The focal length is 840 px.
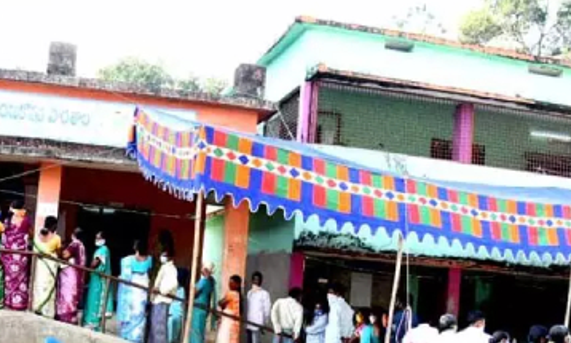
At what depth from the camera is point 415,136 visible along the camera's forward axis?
15.0 meters

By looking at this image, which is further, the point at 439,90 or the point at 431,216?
the point at 439,90

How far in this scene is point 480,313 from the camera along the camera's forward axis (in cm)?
858

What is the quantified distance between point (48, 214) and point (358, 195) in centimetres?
559

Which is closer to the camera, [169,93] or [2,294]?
[2,294]

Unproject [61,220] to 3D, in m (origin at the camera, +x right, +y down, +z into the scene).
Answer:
(-3.82, 0.83, 13.99)

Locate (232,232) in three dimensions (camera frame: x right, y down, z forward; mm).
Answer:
(-800, 908, 12528)

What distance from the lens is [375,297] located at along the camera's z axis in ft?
49.4

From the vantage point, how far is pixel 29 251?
10.8 m

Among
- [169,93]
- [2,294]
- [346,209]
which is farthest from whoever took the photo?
[169,93]

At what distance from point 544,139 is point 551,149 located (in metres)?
0.21

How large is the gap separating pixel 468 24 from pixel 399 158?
47.5ft

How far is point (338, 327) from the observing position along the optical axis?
1059 centimetres

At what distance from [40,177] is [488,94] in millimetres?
7631

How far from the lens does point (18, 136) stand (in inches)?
472

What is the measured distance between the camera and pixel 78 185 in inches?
560

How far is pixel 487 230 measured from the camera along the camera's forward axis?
340 inches

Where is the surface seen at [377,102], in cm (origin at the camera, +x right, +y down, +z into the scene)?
(154, -115, 1473)

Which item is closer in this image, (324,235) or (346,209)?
(346,209)

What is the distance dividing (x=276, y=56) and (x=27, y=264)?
7.61 meters

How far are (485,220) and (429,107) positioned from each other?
21.8ft

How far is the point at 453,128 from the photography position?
49.8ft

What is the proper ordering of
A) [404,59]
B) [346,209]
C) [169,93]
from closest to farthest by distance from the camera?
[346,209] → [169,93] → [404,59]
